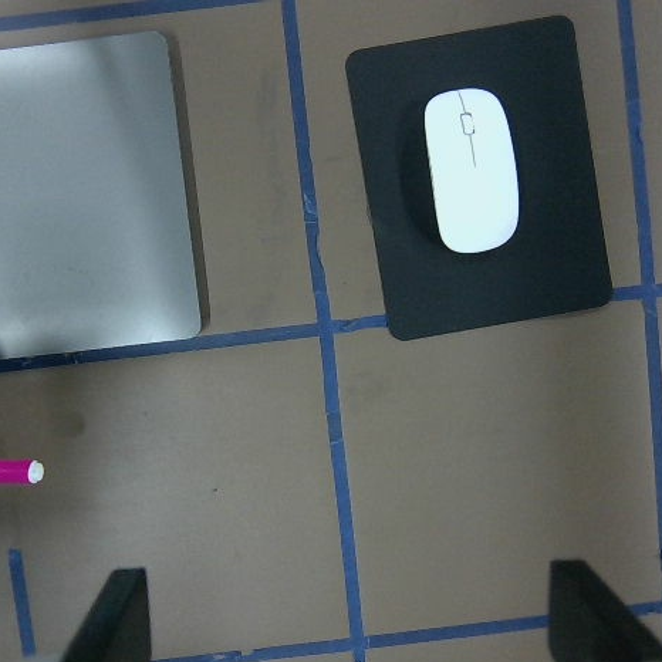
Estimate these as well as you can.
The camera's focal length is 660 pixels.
How far forward, along the gripper's axis, is the white mouse from the tips of the jaws? Use cm.
About 31.1 cm.
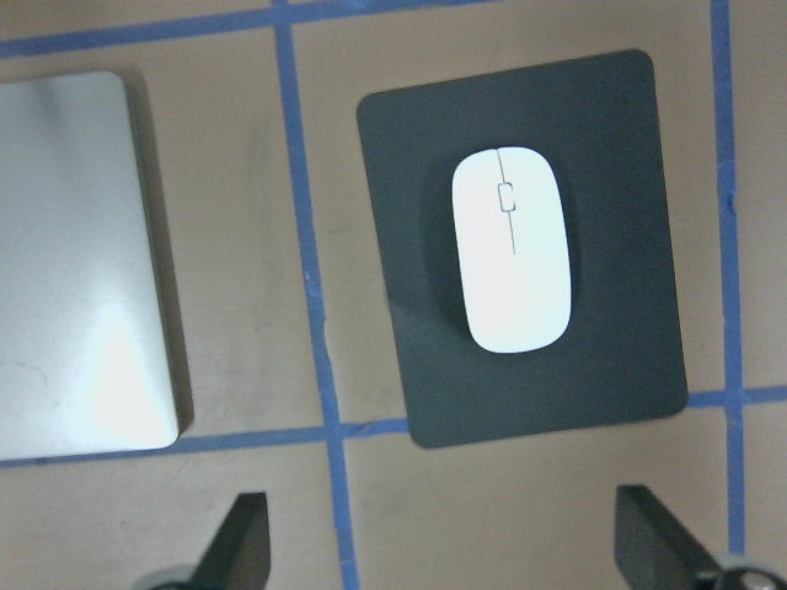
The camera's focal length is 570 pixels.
How far forward, along the gripper's axis, is the white mouse from the tips of the jaws? Use cm.
About 15.1 cm.
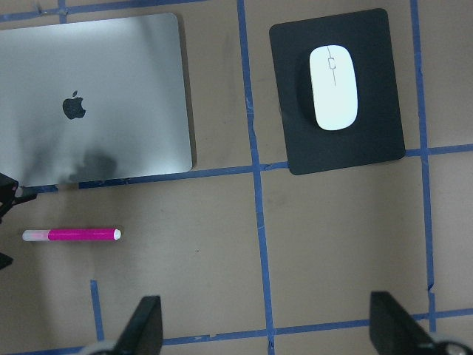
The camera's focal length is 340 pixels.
How far forward, along the gripper's axis, is the white mouse from the tips of the jaws? Use cm.
About 31.3 cm.
